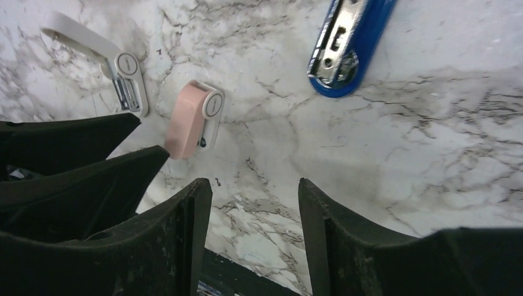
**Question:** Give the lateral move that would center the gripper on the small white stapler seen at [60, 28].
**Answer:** left by 6.1 in

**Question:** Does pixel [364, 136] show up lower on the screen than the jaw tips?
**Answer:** nope

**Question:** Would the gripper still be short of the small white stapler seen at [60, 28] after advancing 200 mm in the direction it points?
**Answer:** nope

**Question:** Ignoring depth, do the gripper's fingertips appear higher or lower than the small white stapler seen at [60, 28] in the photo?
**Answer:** lower

